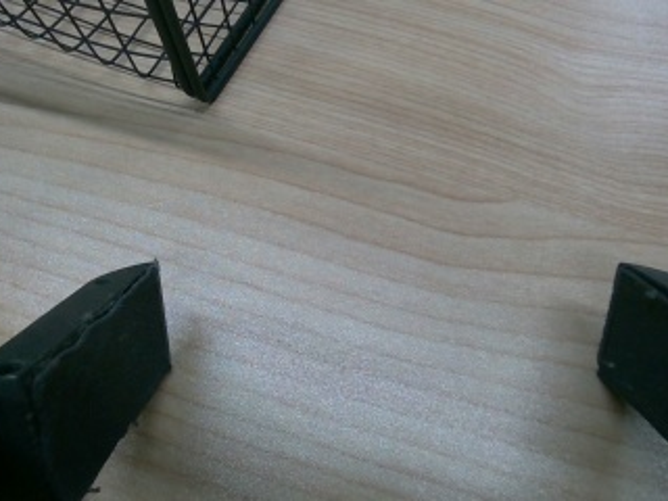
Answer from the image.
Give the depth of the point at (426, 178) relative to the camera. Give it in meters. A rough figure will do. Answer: 0.12 m
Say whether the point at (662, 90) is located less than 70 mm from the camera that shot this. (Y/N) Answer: N
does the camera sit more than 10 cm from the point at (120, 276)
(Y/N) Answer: N
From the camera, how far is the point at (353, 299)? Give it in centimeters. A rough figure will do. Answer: 10 cm
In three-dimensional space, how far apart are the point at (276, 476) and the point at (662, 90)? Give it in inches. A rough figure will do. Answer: 6 in
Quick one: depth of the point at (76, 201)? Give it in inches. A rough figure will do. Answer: 5 in
